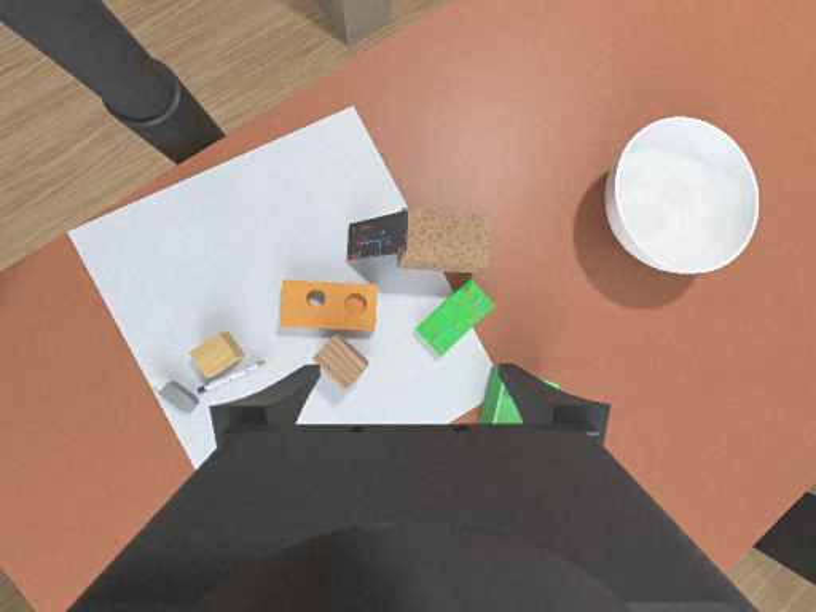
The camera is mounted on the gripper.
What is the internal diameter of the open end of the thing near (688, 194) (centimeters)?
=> 19
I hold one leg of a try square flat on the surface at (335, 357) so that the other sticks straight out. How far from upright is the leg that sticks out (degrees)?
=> 0
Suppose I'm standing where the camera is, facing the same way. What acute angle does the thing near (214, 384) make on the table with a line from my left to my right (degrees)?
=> 24
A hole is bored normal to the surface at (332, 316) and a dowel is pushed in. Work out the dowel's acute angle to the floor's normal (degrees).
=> 0
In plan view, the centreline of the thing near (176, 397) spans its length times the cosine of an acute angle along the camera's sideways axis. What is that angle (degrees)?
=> 38
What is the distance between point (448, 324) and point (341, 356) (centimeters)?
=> 14
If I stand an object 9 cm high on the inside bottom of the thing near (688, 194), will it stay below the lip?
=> No
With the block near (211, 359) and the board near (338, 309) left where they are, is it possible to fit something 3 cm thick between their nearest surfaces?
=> Yes
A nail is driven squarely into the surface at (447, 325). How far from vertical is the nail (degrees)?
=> 0
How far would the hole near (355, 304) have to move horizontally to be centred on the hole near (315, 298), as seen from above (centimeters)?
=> 5
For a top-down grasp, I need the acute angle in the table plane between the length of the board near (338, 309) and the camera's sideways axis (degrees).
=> 2
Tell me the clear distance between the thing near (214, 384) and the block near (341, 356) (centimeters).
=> 6
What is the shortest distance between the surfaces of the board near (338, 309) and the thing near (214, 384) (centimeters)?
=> 4
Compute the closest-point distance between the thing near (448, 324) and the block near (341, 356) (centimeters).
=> 7
